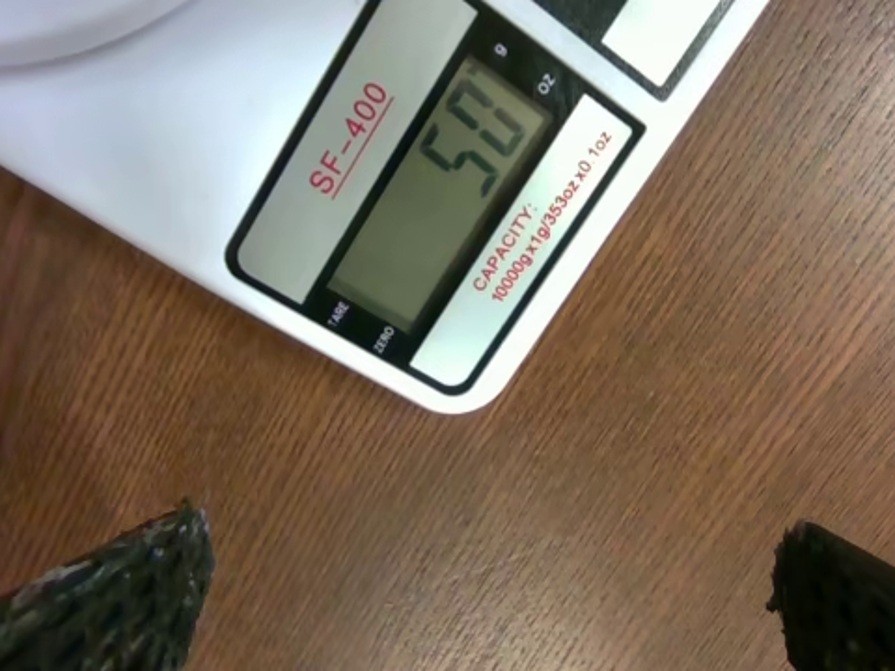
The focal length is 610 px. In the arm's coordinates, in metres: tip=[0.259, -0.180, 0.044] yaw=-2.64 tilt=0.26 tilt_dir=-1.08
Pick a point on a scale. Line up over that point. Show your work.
Scale: at (377, 159)
Going straight down, the gripper lands at: (501, 429)
Offset right in the image ≈ -0.024 m
Offset up in the image ≈ 0.062 m
Image right, in the arm's axes = (cos(yaw), sin(yaw)) = (cos(-2.64), sin(-2.64)) = (-0.877, -0.481)
Image up, in the arm's axes = (-sin(yaw), cos(yaw)) = (0.481, -0.877)
Move = offset right × image right + offset up × image up = -0.024 × (-0.877, -0.481) + 0.062 × (0.481, -0.877) = (0.051, -0.043) m
Target = tip + move = (0.259, -0.180) + (0.051, -0.043) = (0.310, -0.223) m
Length of the move = √(0.051² + (-0.043)²) = 0.067 m
Lined up before moving (within 0.02 m)? 0.067 ≥ 0.02, so no
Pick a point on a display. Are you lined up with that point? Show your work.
Display: at (472, 148)
Going straight down, the gripper lands at: (501, 429)
Offset right in the image ≈ -0.006 m
Offset up in the image ≈ 0.065 m
Image right, in the arm's axes = (cos(yaw), sin(yaw)) = (cos(-2.64), sin(-2.64)) = (-0.877, -0.481)
Image up, in the arm's axes = (-sin(yaw), cos(yaw)) = (0.481, -0.877)
Move = offset right × image right + offset up × image up = -0.006 × (-0.877, -0.481) + 0.065 × (0.481, -0.877) = (0.037, -0.054) m
Target = tip + move = (0.259, -0.180) + (0.037, -0.054) = (0.296, -0.234) m
Length of the move = √(0.037² + (-0.054)²) = 0.065 m
Lined up (within 0.02 m)? 0.065 ≥ 0.02, so no
